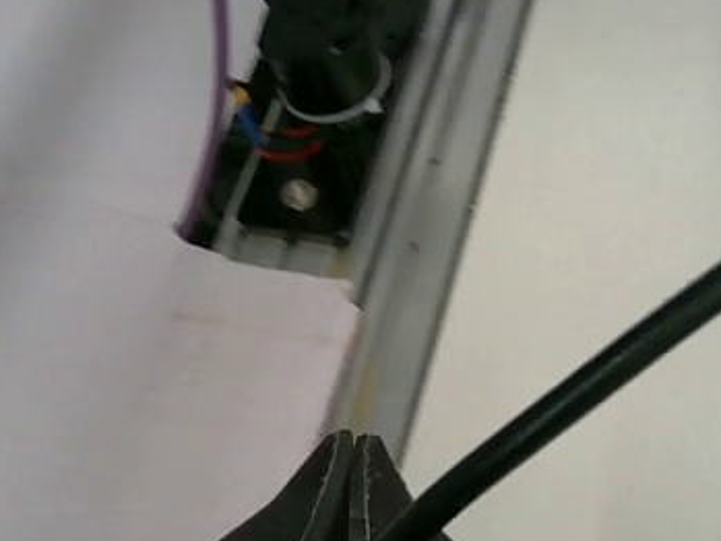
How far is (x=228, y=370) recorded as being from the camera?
0.420 m

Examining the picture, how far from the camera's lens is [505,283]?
41.5 cm

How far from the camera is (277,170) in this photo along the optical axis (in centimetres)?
47.5

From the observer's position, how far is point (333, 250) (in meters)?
0.451

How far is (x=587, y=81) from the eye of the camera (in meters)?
0.479

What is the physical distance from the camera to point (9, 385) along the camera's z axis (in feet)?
1.456

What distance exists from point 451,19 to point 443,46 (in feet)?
0.080

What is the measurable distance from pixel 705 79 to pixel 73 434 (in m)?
0.396

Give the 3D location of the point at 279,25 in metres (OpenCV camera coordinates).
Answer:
(-0.039, -0.119, 0.416)

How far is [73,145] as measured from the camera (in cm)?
53.9

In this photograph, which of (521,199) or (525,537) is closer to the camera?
(525,537)

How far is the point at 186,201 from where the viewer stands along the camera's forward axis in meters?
0.491

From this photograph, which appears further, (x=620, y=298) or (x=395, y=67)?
(x=395, y=67)

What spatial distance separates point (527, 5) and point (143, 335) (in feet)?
1.027

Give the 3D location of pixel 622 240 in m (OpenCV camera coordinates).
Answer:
(0.135, -0.015, 0.415)

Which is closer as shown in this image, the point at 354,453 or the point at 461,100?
the point at 354,453

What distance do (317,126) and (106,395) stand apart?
19.1 centimetres

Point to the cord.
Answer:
[717,281]
